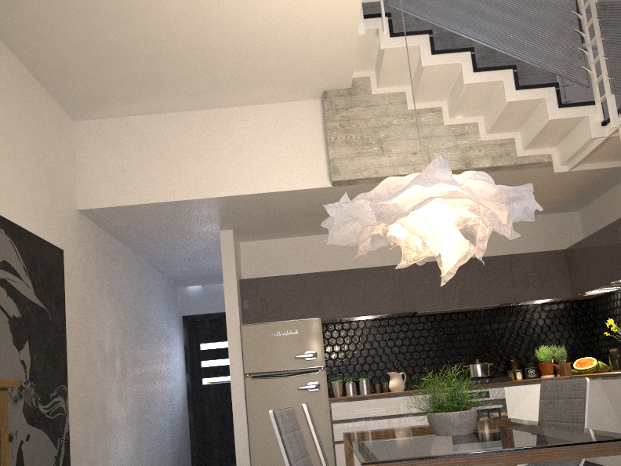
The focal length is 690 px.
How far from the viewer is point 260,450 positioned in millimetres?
6762

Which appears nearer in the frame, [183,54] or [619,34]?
[619,34]

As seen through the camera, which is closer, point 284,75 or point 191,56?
point 191,56

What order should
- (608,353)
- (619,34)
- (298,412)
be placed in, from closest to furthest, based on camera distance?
(619,34) → (298,412) → (608,353)

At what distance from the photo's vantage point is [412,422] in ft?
22.7

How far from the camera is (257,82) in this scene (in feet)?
19.3

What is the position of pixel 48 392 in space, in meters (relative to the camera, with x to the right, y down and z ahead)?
(-1.88, 1.14, 4.91)

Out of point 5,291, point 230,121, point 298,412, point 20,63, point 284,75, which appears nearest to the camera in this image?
point 5,291

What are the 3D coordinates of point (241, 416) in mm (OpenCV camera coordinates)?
(-692, 1854, 6910)

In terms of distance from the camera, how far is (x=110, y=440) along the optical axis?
20.8 ft

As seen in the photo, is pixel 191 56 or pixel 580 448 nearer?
pixel 580 448

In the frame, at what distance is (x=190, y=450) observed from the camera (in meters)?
10.1

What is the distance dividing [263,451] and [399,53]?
394cm

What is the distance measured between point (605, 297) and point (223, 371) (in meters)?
5.60

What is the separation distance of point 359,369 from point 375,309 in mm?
730

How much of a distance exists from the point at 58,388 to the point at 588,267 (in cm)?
509

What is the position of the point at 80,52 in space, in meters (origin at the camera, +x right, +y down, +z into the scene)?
(-1.67, -1.31, 5.12)

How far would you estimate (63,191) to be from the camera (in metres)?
5.80

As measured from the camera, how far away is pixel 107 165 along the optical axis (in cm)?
620

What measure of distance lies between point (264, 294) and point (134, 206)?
1.90 meters

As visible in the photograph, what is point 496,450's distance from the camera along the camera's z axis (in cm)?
240

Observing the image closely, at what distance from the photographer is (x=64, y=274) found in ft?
18.4

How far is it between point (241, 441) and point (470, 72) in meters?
4.11
